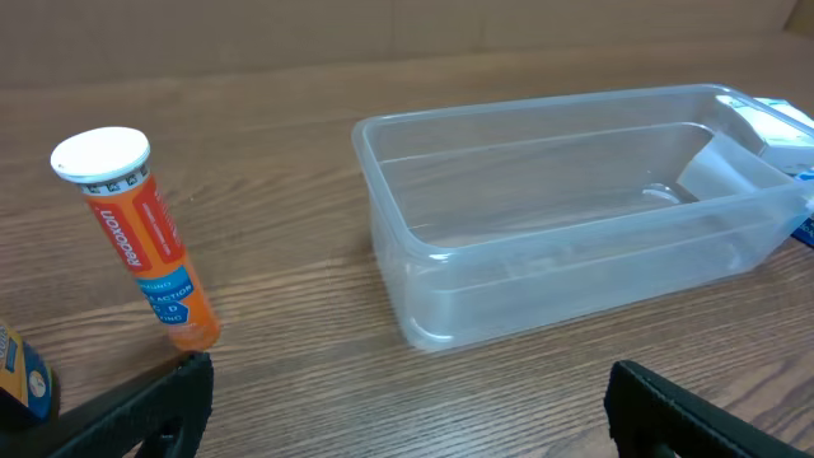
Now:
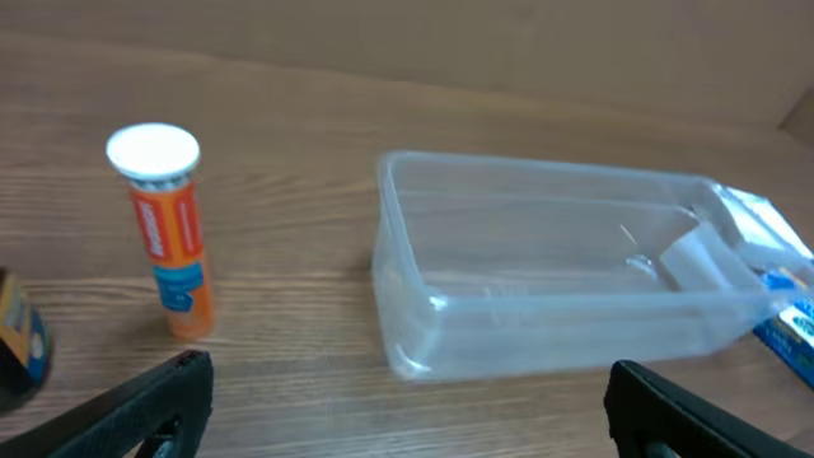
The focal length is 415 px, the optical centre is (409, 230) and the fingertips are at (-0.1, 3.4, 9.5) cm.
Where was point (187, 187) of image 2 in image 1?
[145, 185]
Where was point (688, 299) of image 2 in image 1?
[710, 208]
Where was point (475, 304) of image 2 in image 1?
[481, 253]
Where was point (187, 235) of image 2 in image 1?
[161, 239]
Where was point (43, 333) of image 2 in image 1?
[45, 372]
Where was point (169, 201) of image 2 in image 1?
[129, 203]
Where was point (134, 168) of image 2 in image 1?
[80, 172]
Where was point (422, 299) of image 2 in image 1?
[423, 260]
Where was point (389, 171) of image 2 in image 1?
[366, 140]
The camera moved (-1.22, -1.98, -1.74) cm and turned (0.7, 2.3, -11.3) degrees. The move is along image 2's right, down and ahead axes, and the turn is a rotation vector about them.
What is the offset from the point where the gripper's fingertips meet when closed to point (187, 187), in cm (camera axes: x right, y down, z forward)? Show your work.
Same point in image 1: (145, 185)
Lens distortion: small
Corrected for the turn = (145, 185) rotated by (-0.7, -2.3, 11.3) degrees = (136, 135)
Parallax in y = 135 - 187 = -52 px
Pixels from centre = 135 - 230 = -95 px
Depth = (focal length * move down - pixels from centre * move ahead) / parallax = (415 * (-1.98) - (-95) * (-1.74)) / (-52) = (-821.7 - 165.3) / (-52) = -987 / (-52) = 19.0 cm
Right of the camera = (x - centre x) * depth / focal length = (187 - 409) * 19.0 / 415 = -10.2 cm
Down from the camera = (y - centre y) * depth / focal length = (187 - 230) * 19.0 / 415 = -2.0 cm
Offset = (right, down, depth) - fingertips = (-10.2, -2.0, 19.0) - (-0.1, 3.4, 9.5) = (-10.1, -5.4, 9.5) cm
Would closing now pinch that exact spot? no
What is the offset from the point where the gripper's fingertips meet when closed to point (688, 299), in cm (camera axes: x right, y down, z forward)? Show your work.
Same point in image 1: (710, 208)
Lens distortion: small
Corrected for the turn = (710, 208) rotated by (-0.7, -2.3, 11.3) degrees = (683, 270)
Parallax in y = 270 - 299 = -29 px
Pixels from centre = 270 - 230 = 40 px
Depth = (focal length * move down - pixels from centre * move ahead) / parallax = (415 * (-1.98) - 40 * (-1.74)) / (-29) = (-821.7 - (-69.6)) / (-29) = -752.1 / (-29) = 25.9 cm
Right of the camera ~ 17.7 cm
Down from the camera ~ 4.4 cm
Offset = (right, down, depth) - fingertips = (17.7, 4.4, 25.9) - (-0.1, 3.4, 9.5) = (17.8, 1.0, 16.4) cm
Would closing now pinch that exact spot? no
